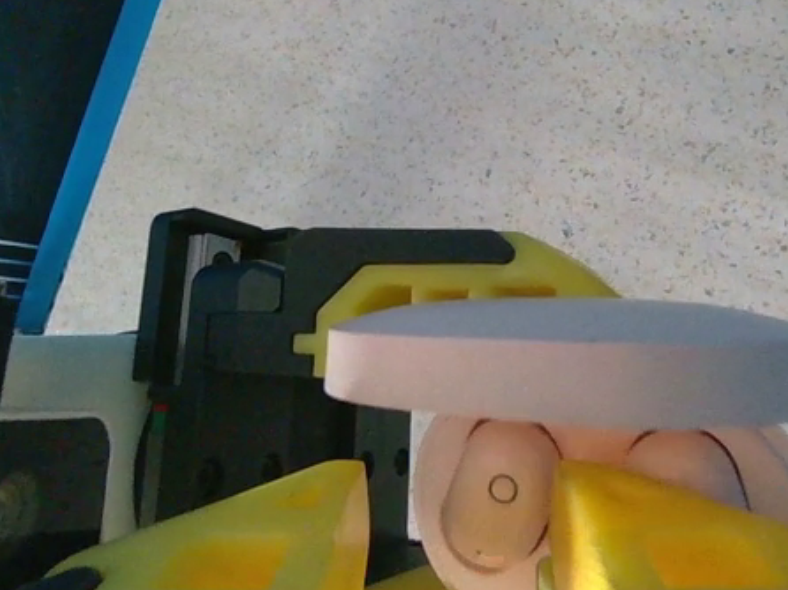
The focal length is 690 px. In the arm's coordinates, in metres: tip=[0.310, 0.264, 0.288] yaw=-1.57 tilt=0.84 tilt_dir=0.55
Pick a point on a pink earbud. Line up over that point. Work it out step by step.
Pink earbud: at (500, 488)
Going straight down, the gripper lands at: (469, 492)
Offset right in the image ≈ 0.005 m
Offset up in the image ≈ 0.001 m
Image right, in the arm's axes = (cos(yaw), sin(yaw)) = (cos(-1.57), sin(-1.57)) = (0.001, -1.000)
Image up, in the arm's axes = (-sin(yaw), cos(yaw)) = (1.000, 0.001)
Move = offset right × image right + offset up × image up = 0.005 × (0.001, -1.000) + 0.001 × (1.000, 0.001) = (0.001, -0.005) m
Goal = tip + move = (0.310, 0.264) + (0.001, -0.005) = (0.311, 0.259) m
Distance to move = √(0.001² + (-0.005)²) = 0.005 m
Lined up already (within 0.02 m)? 0.005 < 0.02, so yes
